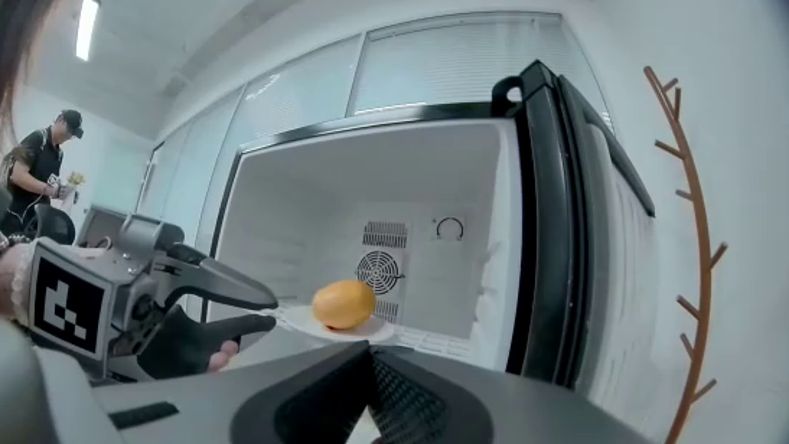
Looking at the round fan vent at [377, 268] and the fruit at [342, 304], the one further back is the round fan vent.
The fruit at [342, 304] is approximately 7.5 centimeters in width.
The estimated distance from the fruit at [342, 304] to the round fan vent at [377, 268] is 15.4 centimeters.
